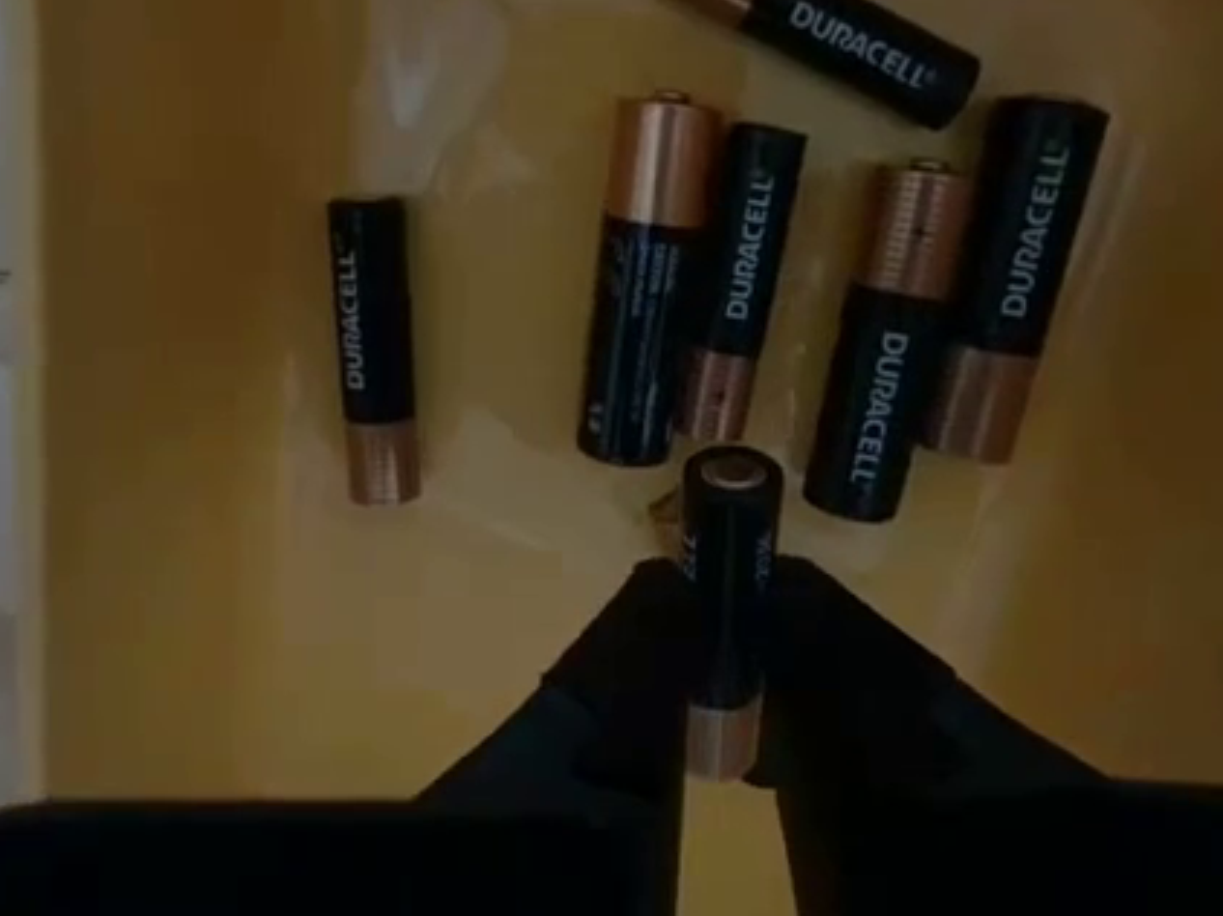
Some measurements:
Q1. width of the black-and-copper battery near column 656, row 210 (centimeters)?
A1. 1.1 cm

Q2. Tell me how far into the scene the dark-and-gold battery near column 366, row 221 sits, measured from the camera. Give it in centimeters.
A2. 12.6 cm

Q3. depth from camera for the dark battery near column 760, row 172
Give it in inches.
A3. 4.7 in

